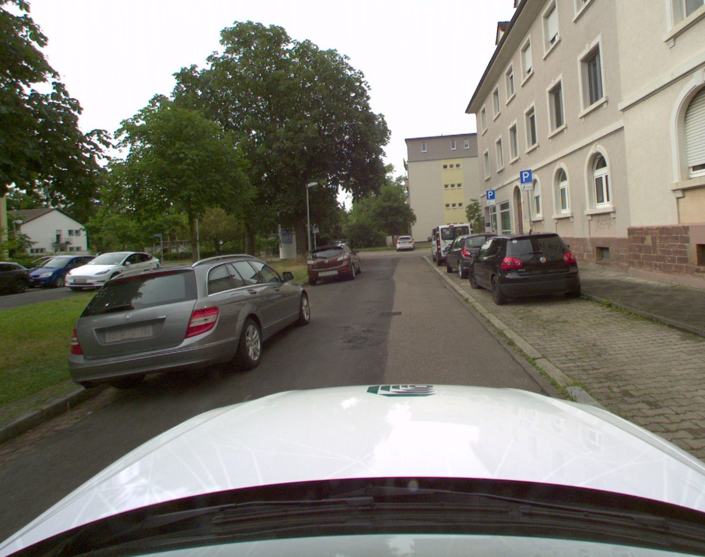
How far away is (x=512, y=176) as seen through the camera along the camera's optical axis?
19.5m

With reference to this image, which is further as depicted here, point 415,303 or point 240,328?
point 415,303

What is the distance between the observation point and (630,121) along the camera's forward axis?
8.60 metres

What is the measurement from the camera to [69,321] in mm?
4511

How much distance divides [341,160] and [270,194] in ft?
15.9

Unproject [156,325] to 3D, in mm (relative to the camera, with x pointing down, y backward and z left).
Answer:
(457, -4523, 1998)

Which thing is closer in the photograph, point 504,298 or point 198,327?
point 198,327

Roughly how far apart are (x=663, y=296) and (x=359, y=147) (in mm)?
20108

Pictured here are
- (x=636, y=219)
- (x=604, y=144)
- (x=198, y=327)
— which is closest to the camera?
(x=198, y=327)

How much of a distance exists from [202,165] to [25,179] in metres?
10.9

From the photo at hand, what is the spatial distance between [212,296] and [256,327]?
942 mm

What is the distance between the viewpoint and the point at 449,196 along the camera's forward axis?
182ft

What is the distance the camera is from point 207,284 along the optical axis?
4.76 m

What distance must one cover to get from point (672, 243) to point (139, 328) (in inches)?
371

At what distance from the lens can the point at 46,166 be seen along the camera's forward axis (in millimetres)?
6622

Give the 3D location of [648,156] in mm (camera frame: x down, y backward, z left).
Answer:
(-2654, -8135, -6596)

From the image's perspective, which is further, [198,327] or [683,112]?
[683,112]

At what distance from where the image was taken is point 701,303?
233 inches

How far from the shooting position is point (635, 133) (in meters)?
8.49

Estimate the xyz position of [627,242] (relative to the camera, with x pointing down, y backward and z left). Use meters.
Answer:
(-0.87, -9.47, -6.94)

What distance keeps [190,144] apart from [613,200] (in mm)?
14493

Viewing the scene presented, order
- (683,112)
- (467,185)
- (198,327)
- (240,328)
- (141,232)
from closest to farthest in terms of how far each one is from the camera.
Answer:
(198,327) < (240,328) < (683,112) < (141,232) < (467,185)

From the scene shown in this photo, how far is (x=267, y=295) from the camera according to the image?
237 inches
